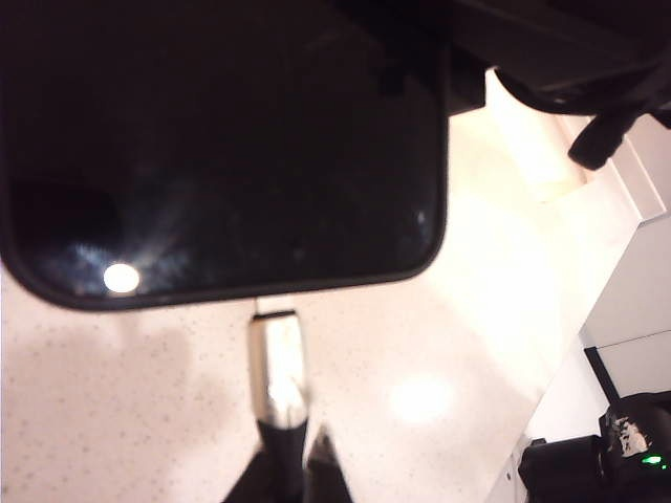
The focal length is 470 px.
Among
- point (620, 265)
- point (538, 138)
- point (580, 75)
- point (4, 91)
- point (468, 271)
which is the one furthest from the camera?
point (620, 265)

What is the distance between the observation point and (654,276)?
2.051m

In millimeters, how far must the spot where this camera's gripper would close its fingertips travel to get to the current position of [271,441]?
11

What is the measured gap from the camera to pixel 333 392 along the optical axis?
0.211 meters

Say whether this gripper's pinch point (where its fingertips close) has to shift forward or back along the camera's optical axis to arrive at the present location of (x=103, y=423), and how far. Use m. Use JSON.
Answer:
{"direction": "forward", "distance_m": 0.046}

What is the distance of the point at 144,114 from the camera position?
0.070m

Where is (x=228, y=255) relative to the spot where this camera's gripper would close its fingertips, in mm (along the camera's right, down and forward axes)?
(-10, -38, -18)

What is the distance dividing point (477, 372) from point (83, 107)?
28.9 cm

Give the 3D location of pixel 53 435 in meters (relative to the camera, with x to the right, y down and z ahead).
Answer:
(-0.080, 0.050, 0.131)

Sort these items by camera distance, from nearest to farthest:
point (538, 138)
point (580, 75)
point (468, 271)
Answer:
point (580, 75)
point (468, 271)
point (538, 138)

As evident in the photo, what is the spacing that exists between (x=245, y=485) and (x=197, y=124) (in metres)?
0.059

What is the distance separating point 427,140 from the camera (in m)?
0.096

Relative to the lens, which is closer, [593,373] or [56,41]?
[56,41]

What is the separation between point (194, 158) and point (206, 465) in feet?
0.398

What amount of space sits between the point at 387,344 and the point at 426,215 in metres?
0.166

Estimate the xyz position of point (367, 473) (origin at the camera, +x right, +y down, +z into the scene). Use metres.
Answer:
(0.010, 0.096, 0.207)

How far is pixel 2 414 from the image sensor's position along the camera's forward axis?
4.89 inches

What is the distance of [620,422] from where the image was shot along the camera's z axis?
0.359 metres

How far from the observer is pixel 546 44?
88 mm

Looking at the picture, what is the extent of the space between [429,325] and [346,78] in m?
0.223

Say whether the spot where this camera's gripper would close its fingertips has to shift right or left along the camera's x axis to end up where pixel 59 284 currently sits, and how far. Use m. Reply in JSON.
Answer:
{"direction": "left", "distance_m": 0.029}

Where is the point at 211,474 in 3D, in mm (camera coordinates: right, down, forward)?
(-44, 73, 158)

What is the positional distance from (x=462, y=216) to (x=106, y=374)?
0.306 meters

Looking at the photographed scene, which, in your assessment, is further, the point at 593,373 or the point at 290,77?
the point at 593,373

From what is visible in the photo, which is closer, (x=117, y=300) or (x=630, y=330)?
(x=117, y=300)

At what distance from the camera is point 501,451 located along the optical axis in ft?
0.955

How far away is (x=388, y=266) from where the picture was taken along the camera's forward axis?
93 mm
